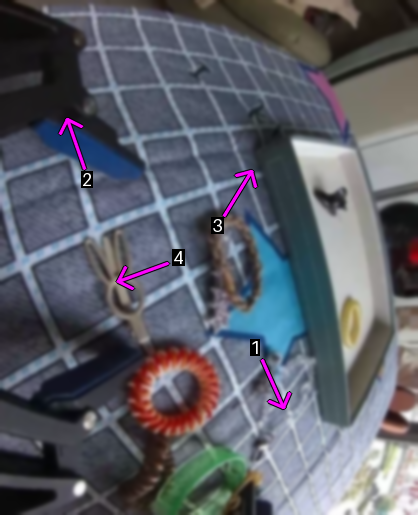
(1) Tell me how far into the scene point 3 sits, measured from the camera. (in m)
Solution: 0.191
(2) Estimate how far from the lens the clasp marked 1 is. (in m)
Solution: 0.186
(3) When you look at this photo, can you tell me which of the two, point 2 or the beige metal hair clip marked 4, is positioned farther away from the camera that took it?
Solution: beige metal hair clip marked 4
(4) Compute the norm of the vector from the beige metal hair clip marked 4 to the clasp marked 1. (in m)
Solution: 0.171
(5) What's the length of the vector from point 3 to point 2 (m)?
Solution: 0.151
